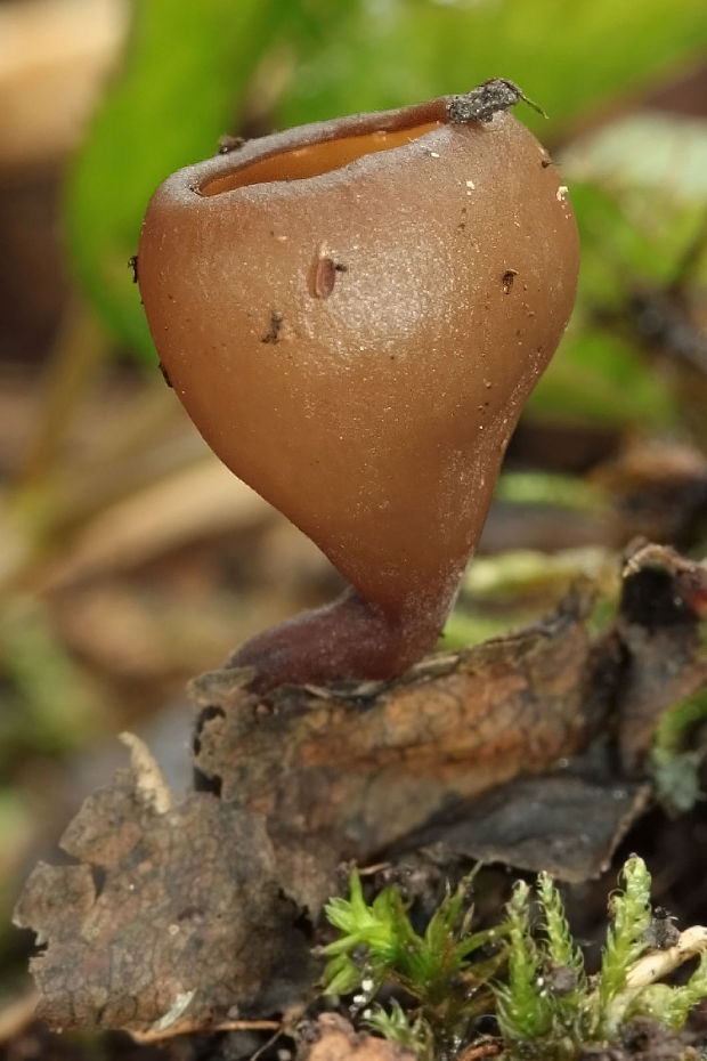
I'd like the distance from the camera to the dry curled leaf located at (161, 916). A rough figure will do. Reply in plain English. The estimated depth of the dry curled leaf located at (161, 916) from the camera is 3in.
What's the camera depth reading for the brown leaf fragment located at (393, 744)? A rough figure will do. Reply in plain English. The brown leaf fragment located at (393, 744) has a depth from the camera of 3in.
